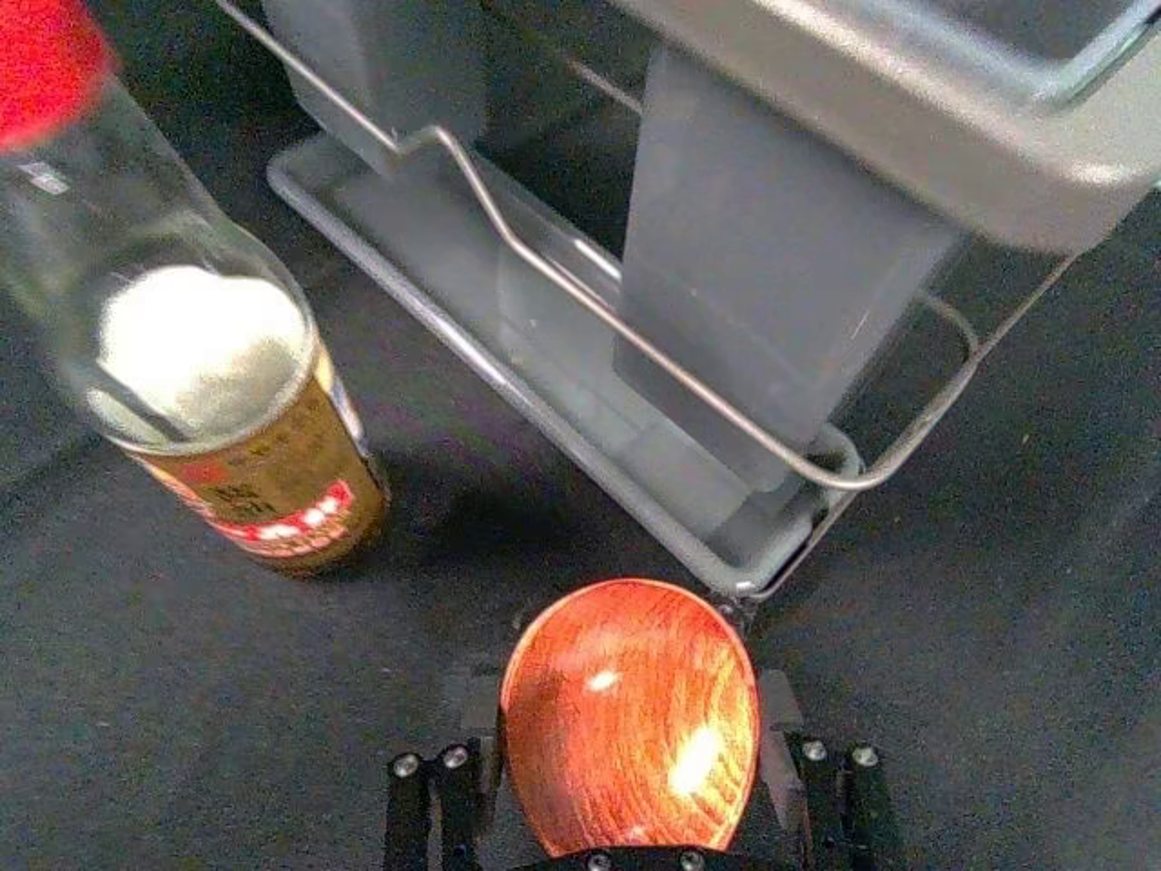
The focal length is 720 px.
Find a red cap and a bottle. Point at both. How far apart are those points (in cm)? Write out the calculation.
Red cap: at (55, 53), depth: about 8.6 cm
Bottle: at (178, 334), depth: about 12.3 cm
Offset in the image plane: about 2.9 cm
Depth offset = 12.3 - 8.6 = 3.7 cm
Straight-line distance = sqrt(offset in the image plane^2 + depth offset^2) = sqrt(2.9^2 + 3.7^2) = 4.7 cm
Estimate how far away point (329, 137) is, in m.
0.28
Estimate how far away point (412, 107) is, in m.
0.22
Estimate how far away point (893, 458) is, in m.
0.15
